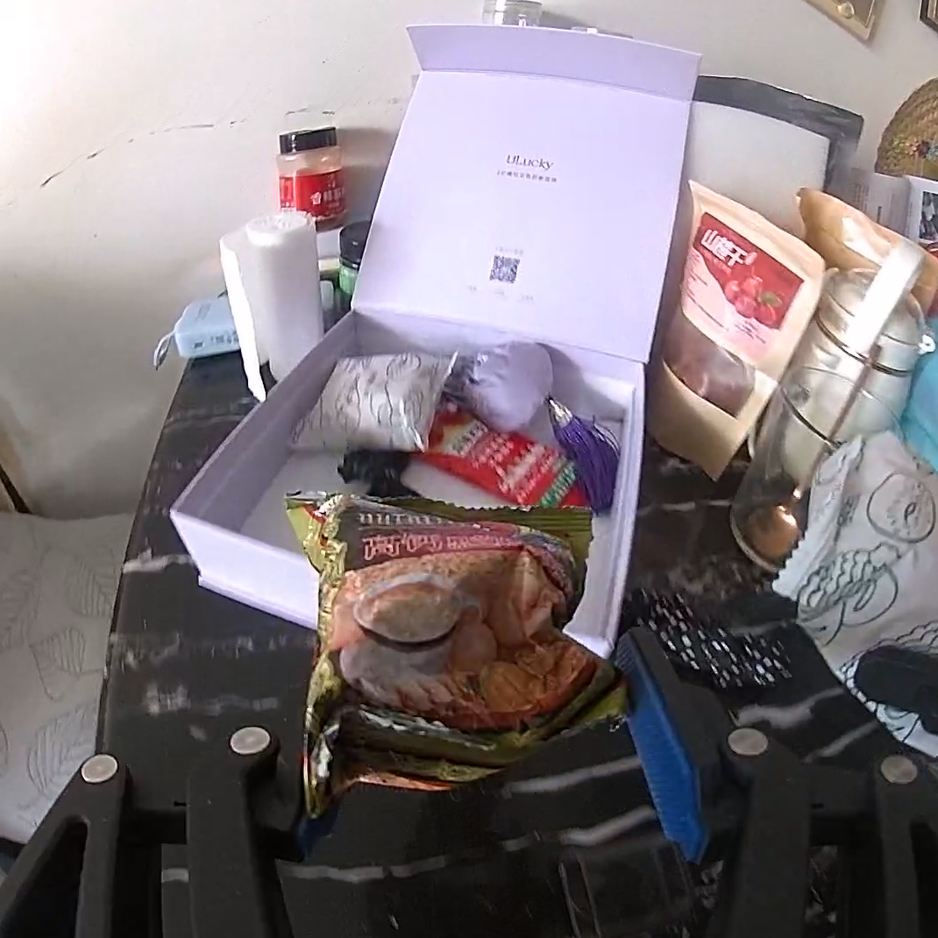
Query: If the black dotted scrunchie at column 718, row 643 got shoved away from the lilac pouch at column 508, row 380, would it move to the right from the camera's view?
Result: yes
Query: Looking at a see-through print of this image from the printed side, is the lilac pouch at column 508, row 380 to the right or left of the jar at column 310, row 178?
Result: right
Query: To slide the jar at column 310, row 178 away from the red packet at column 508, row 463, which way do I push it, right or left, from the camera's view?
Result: left
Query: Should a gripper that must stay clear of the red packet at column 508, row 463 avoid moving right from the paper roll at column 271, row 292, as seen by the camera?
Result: yes
